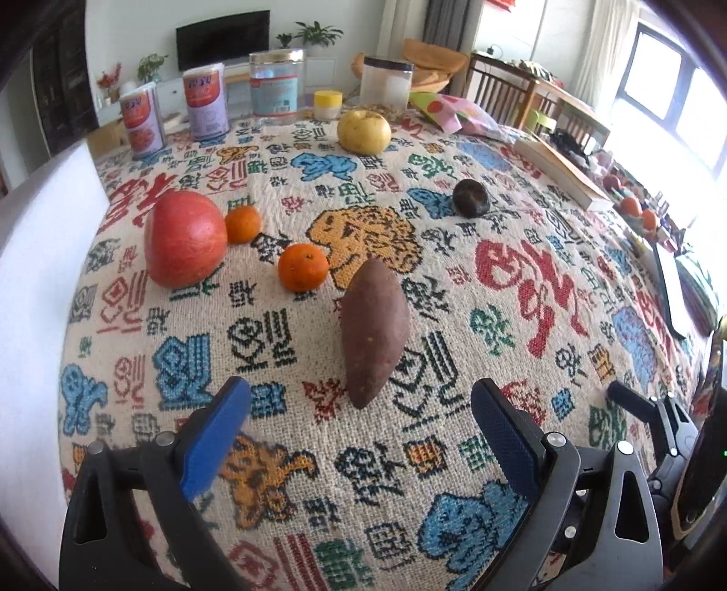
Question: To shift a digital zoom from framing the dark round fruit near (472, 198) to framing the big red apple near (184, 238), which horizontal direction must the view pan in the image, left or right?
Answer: left

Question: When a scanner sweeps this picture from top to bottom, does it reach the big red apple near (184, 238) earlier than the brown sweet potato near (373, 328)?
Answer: yes

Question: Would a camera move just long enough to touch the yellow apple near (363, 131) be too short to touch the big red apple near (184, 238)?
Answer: no

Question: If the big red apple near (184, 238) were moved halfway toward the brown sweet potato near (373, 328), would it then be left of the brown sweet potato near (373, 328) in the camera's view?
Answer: yes

